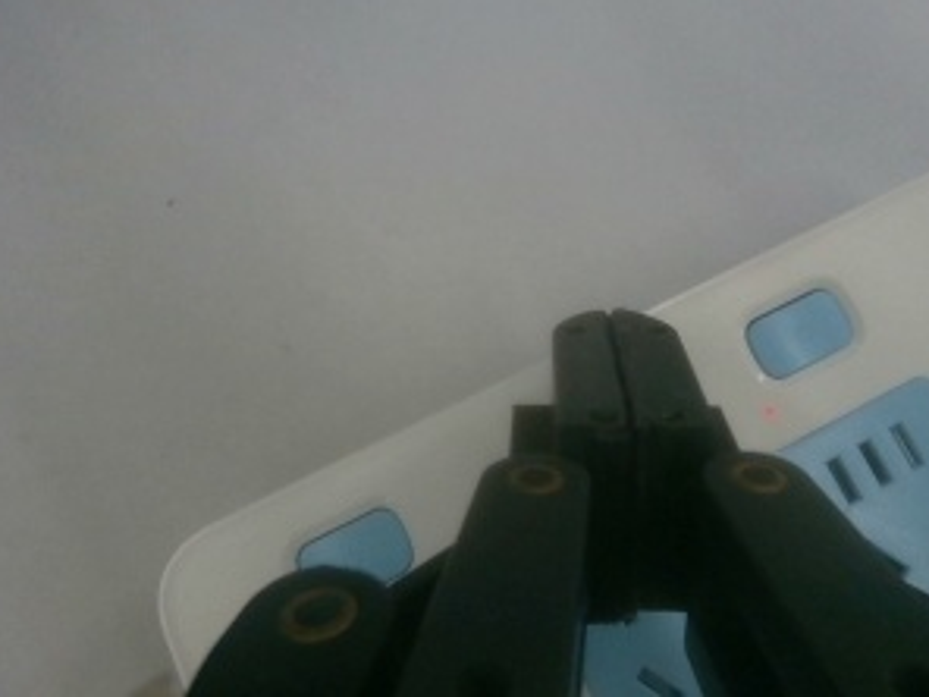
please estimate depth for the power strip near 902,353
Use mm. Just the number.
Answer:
118
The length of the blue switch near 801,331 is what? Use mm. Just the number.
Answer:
18
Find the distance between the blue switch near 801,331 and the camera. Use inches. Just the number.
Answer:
4.7
